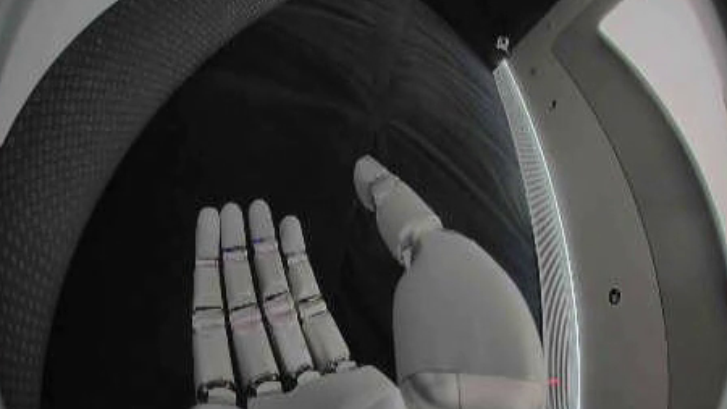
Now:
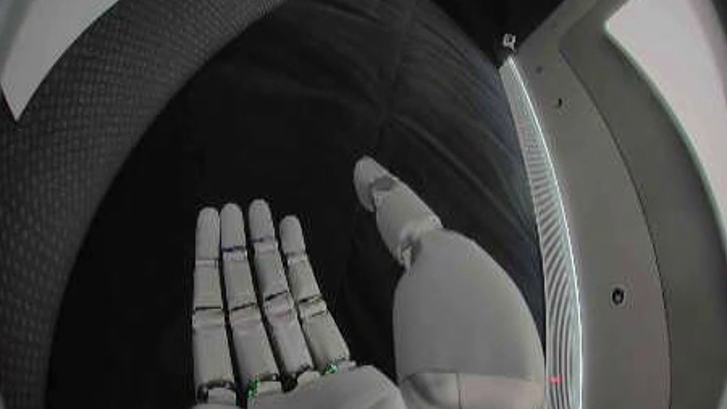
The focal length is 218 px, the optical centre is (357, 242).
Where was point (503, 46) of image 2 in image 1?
[496, 48]
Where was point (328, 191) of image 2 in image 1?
[323, 198]
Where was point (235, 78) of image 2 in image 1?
[228, 84]
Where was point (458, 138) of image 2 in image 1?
[452, 142]
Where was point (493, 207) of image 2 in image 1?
[488, 210]
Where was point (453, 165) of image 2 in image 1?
[448, 169]
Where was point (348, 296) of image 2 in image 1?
[344, 304]
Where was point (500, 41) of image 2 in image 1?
[493, 43]
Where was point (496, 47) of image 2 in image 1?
[490, 49]
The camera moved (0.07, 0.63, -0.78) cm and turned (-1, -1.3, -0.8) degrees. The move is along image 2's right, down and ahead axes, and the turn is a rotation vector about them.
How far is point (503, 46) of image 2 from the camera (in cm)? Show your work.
In image 1: (496, 48)
Lens distortion: too large to triangulate
Estimated depth ~ 180.8 cm
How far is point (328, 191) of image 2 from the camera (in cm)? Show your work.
In image 1: (323, 198)
Lens distortion: too large to triangulate
Estimated depth ~ 67.3 cm
